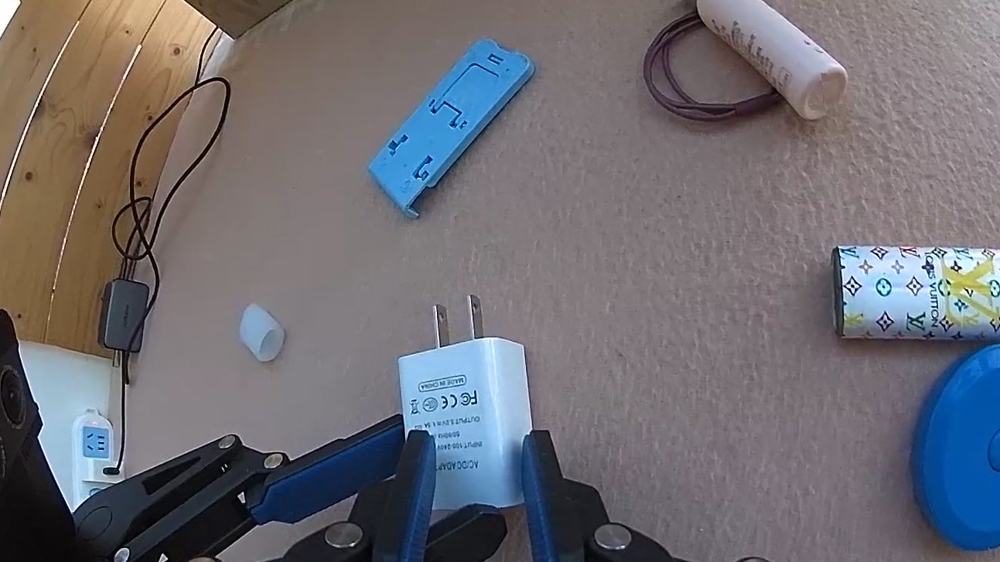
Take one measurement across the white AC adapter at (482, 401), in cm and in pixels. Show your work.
True size ≈ 3.7 cm
Endpoints: (402, 410), (528, 397)
Size in the image = sqrt((528 - 402)^2 + (410 - 397)^2) = 127 px
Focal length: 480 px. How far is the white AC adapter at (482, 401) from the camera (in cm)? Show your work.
Depth = focal length * true size / size in the image = 480 * 3.7 / 127 = 14.0 cm
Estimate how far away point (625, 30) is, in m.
0.142
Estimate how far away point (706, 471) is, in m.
0.109
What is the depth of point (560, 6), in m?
0.160
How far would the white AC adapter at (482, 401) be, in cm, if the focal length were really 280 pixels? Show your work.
Depth = focal length * true size / size in the image = 280 * 3.7 / 127 = 8.2 cm
